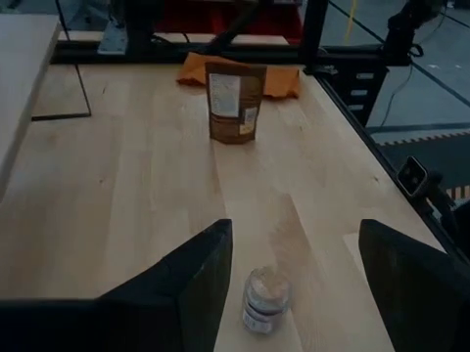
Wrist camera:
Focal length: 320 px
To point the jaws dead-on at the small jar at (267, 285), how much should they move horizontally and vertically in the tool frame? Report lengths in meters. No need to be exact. left by 0.01 / down by 0.11
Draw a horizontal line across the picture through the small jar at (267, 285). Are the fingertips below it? no
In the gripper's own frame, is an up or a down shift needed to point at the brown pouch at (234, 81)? up
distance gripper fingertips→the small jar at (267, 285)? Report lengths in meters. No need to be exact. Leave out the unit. 0.16
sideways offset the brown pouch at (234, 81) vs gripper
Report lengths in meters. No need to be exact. left by 0.06
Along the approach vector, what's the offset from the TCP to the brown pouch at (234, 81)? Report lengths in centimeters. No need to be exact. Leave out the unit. 34
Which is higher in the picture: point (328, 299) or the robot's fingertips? the robot's fingertips
